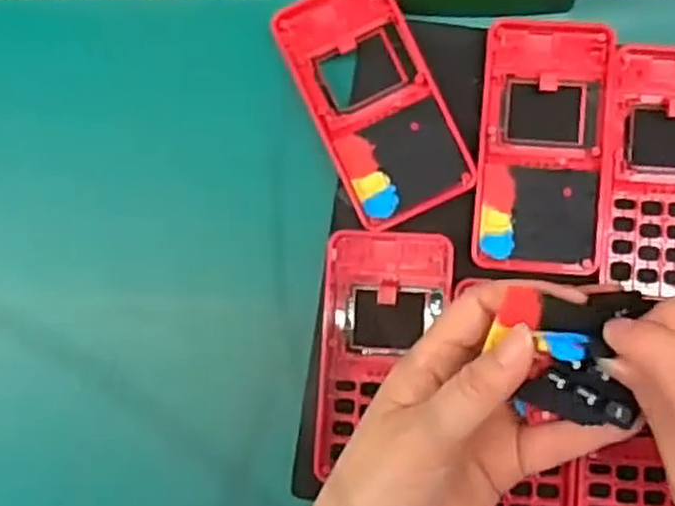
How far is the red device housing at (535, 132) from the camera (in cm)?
39.1
